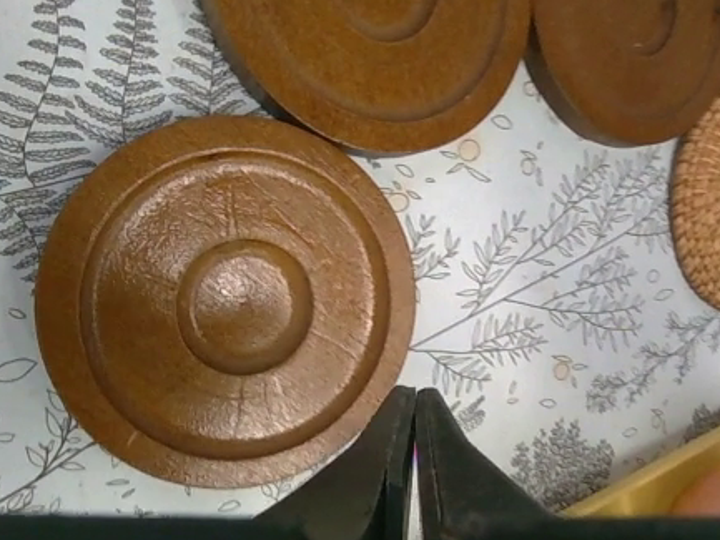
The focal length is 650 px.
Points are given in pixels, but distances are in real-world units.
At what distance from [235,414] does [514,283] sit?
0.373 feet

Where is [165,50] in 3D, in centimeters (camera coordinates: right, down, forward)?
(-5.4, -6.1, 19.1)

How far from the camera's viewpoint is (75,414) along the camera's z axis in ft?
0.577

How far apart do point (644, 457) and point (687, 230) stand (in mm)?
104

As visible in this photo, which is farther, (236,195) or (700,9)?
(700,9)

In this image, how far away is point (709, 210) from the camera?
0.274m

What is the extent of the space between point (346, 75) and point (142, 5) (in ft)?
0.191

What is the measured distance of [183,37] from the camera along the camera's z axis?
0.193 metres

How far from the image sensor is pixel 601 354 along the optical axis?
0.860ft

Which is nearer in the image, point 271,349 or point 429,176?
point 271,349

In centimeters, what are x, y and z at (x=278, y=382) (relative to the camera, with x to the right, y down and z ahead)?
(-2.5, 3.5, 20.0)

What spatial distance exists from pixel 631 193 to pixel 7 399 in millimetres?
233

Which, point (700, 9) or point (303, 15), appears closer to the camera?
point (303, 15)

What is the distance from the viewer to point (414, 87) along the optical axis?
21.0cm

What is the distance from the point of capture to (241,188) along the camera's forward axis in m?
0.191

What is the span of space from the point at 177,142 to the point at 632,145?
171 millimetres

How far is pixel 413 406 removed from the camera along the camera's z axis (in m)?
0.128

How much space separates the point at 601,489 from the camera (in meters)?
0.268

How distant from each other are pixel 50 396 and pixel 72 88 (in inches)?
3.27

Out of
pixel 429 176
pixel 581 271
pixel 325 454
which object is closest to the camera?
pixel 325 454

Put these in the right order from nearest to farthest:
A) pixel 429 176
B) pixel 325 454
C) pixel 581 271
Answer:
pixel 325 454 < pixel 429 176 < pixel 581 271

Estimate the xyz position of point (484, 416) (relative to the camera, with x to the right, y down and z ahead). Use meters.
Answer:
(0.048, 0.056, 0.241)

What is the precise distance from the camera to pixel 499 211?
23.8cm
